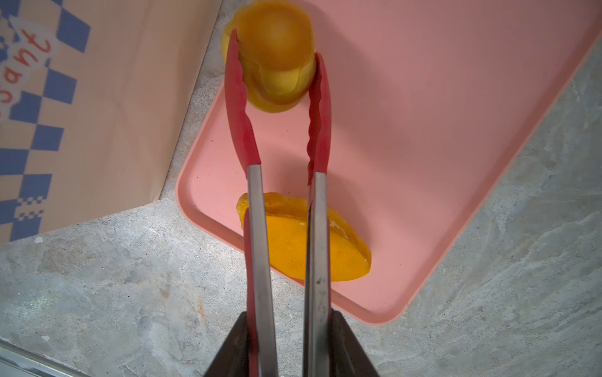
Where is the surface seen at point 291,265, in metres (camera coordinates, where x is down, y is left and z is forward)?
(0.050, -0.001, 0.185)

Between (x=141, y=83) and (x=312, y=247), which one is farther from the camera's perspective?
(x=141, y=83)

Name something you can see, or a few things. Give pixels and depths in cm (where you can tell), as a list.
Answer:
- pink tray (423, 130): 20.6 cm
- round yellow fake bread (277, 65)

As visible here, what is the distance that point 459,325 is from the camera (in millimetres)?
252

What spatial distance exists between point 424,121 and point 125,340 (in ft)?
1.285

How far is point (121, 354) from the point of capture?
248 mm

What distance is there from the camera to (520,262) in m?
0.239

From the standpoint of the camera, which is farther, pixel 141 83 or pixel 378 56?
pixel 378 56

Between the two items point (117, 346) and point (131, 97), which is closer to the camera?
point (131, 97)

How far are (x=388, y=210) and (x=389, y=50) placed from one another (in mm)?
140

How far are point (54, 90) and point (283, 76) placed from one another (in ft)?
0.358

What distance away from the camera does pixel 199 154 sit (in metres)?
0.205

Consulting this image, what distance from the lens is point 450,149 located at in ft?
0.688

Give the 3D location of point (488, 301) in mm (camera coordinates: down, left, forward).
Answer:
(106, -233, 247)

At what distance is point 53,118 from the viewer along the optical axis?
0.323 ft

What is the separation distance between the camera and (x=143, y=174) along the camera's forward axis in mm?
176

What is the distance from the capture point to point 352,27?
0.188m

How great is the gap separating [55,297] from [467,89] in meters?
0.472
